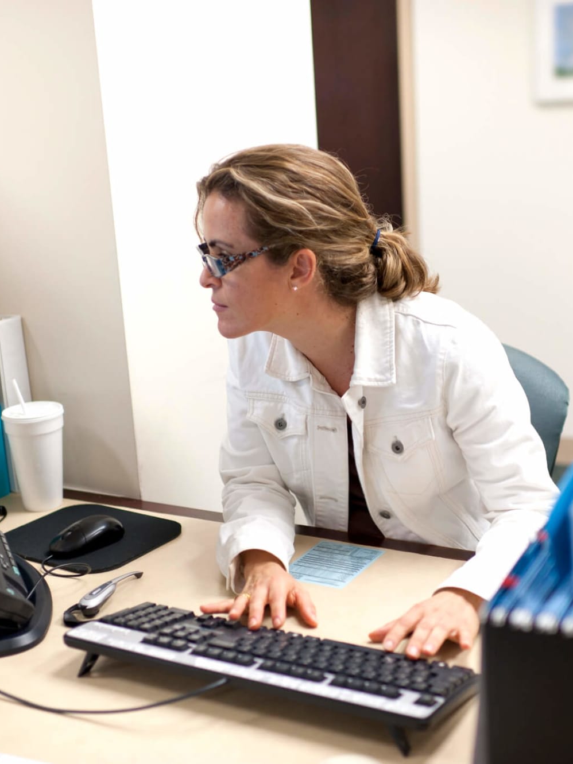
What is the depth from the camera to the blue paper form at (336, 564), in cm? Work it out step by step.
Edges: (289, 570), (382, 553)
True size across the view ~ 13.8 cm
Apparent size = sqrt((382 - 289)**2 + (570 - 553)**2) = 95 px
Focal length ~ 950 px
Depth = focal length * true size / apparent size = 950 * 13.8 / 95 = 138.0 cm
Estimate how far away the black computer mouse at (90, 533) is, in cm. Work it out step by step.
Edges: (47, 554), (122, 524)
True size across the view ~ 12.6 cm
Apparent size = sqrt((122 - 47)**2 + (554 - 524)**2) = 81 px
Depth = focal length * true size / apparent size = 950 * 12.6 / 81 = 147.8 cm
